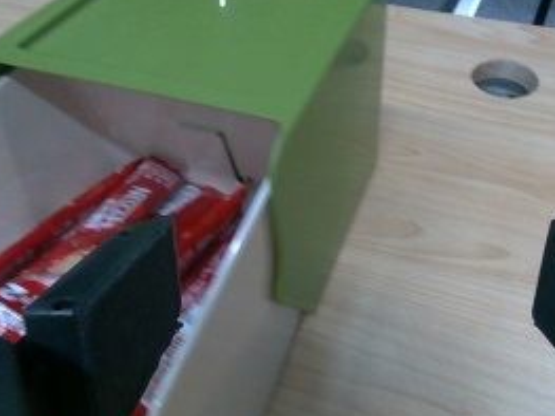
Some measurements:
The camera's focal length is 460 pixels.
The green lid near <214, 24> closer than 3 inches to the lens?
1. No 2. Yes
1
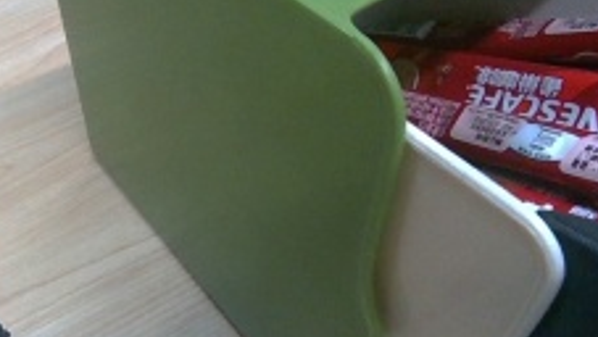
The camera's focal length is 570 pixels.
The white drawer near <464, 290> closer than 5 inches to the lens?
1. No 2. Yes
2
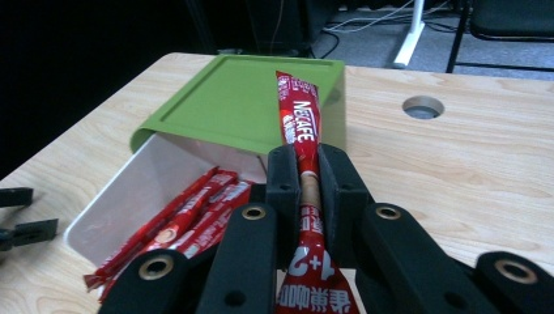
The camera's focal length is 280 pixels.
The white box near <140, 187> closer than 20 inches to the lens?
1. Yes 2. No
1
